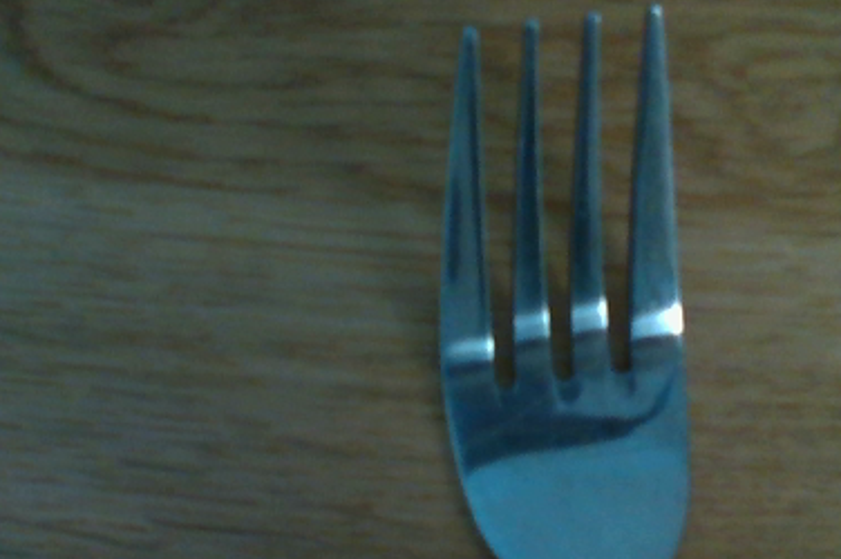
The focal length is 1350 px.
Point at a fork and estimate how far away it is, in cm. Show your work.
Pixel: (573, 468)
Edges: (454, 447), (687, 435)
Span in the image = sqrt((687 - 454)^2 + (447 - 435)^2) = 233 px
True span: about 2.6 cm
Depth = focal length * true span / span in the image = 1350 * 2.6 / 233 = 15.1 cm
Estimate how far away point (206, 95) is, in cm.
16.1
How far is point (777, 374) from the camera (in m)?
0.159
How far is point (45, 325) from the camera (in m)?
0.157
